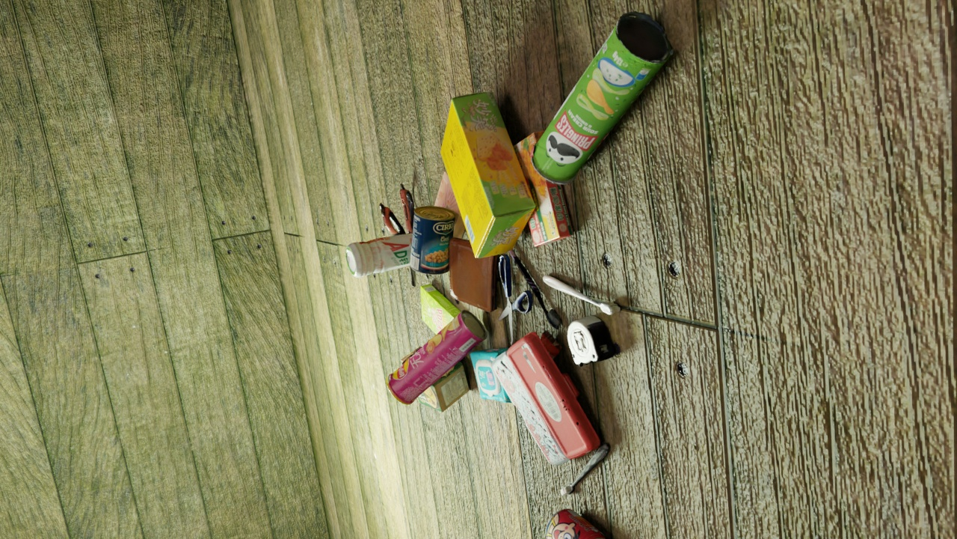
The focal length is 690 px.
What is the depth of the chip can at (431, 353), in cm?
130.7
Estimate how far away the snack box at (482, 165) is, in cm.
107.3
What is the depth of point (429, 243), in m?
1.22
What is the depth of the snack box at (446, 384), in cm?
141.8
